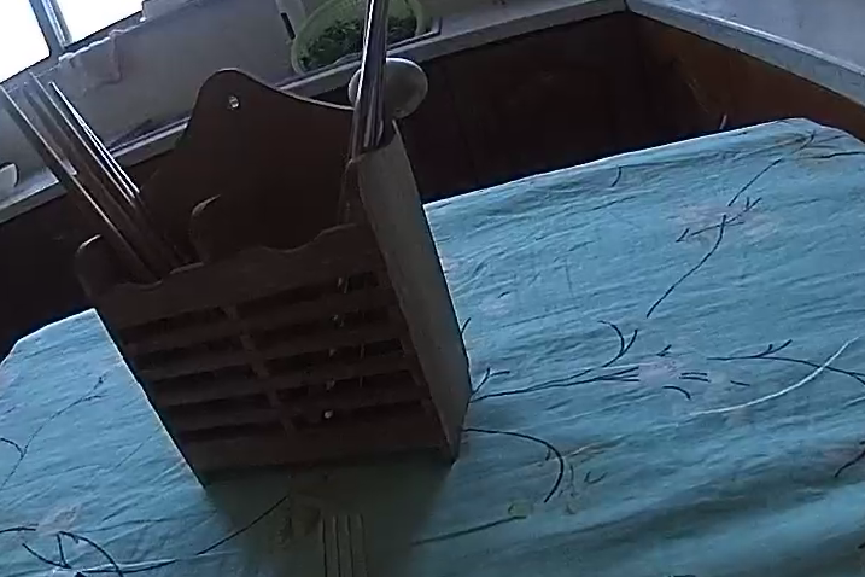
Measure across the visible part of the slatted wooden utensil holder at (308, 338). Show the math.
Actual size ~ 18.6 cm
Opposite edges: (203, 86), (319, 464)
Size in pixels = sqrt((319 - 203)**2 + (464 - 86)**2) = 395 px
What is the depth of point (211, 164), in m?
0.338
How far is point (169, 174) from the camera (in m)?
0.347
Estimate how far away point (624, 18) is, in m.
1.196
